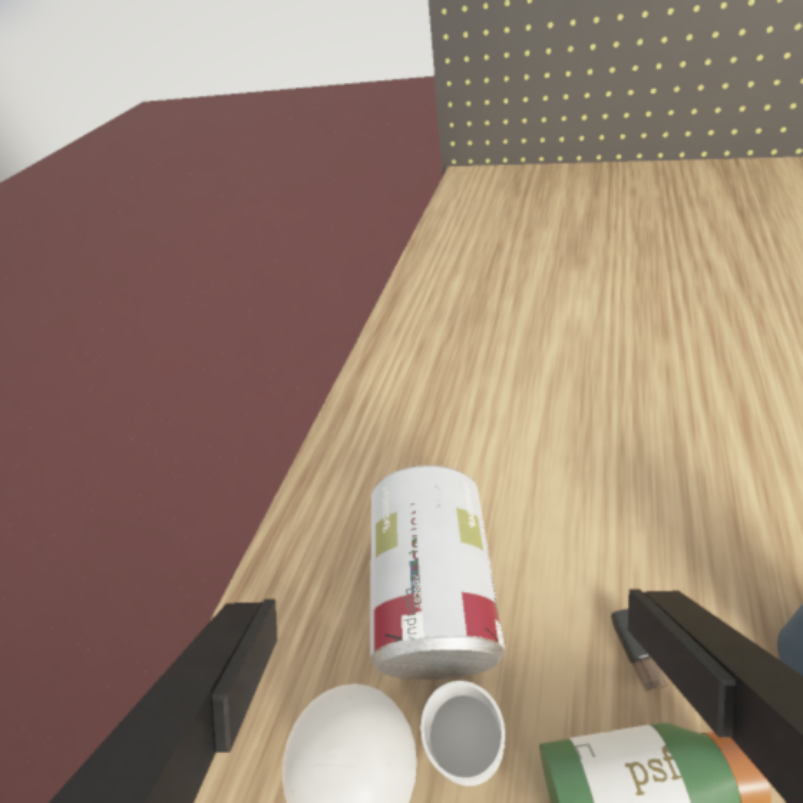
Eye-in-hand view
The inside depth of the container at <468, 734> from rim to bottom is 3.0 centimeters.
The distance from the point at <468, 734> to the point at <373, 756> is 6.9 centimeters.
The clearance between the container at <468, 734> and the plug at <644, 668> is 8.3 centimeters.
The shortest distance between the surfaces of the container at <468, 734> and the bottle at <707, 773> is 1.8 centimeters.
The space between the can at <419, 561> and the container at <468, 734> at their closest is 0.8 centimeters.
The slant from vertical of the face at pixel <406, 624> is 71 degrees.
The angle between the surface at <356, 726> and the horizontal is 25 degrees.
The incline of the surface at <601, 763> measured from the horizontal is 24 degrees.
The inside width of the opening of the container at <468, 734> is 3.9 centimeters.
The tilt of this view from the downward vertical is 43 degrees.
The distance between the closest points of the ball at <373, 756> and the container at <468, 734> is 0.5 centimeters.
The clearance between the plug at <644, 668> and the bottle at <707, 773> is 1.8 centimeters.
